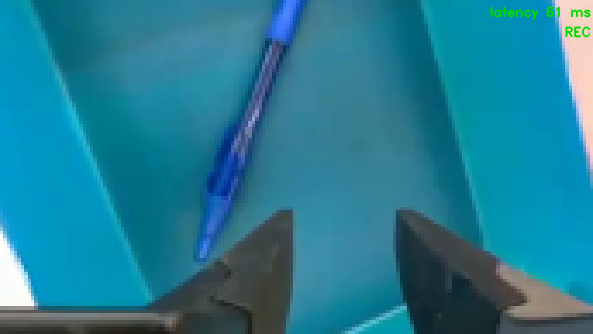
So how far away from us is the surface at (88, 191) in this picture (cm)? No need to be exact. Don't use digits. Seventeen centimetres.
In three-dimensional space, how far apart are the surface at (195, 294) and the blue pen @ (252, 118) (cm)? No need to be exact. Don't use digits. Thirteen centimetres.
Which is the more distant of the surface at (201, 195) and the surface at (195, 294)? The surface at (201, 195).
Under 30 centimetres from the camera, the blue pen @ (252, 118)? Yes.
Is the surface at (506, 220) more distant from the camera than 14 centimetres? Yes.
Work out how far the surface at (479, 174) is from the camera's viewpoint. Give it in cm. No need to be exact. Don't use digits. Twenty centimetres.
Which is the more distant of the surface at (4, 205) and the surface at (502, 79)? The surface at (502, 79).
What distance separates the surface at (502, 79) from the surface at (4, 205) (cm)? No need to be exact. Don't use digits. Eighteen centimetres.
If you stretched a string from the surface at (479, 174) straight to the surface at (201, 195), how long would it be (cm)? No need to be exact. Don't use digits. Fourteen centimetres.
